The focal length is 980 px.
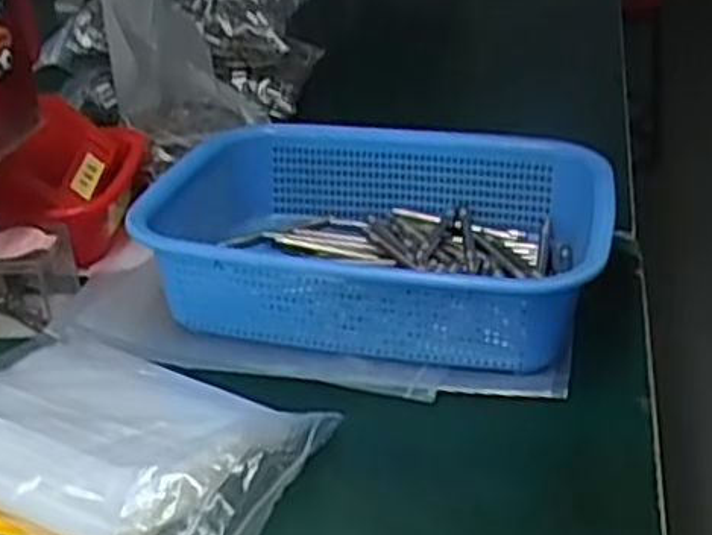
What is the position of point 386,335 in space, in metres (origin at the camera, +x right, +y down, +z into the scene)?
(0.018, 0.039, 0.571)

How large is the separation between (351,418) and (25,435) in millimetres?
165

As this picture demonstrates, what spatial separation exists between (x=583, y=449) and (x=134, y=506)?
0.744 ft

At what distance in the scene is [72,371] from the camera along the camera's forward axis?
559 mm

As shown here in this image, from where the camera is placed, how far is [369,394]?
0.557 meters

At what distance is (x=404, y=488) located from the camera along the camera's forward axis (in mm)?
497

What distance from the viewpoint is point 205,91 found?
0.895m

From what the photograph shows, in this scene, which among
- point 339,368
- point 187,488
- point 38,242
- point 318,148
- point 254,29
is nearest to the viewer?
point 187,488

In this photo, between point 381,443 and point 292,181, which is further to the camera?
point 292,181

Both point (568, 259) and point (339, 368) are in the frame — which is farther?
point (568, 259)

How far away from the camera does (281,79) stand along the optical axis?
0.968 m

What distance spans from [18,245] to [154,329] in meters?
0.111

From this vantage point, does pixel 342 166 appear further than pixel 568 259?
Yes

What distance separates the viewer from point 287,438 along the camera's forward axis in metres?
0.510

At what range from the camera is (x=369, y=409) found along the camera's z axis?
545 mm

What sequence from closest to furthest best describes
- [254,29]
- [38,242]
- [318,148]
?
[38,242]
[318,148]
[254,29]

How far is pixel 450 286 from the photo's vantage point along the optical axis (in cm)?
52.0

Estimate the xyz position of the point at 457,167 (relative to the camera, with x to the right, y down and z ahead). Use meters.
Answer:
(0.073, -0.072, 0.703)

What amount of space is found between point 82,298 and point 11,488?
21.9cm

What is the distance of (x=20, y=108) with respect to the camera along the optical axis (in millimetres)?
633

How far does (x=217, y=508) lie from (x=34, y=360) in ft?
0.599

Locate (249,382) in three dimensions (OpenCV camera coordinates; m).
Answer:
(-0.062, 0.067, 0.581)

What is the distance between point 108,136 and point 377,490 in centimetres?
44.1
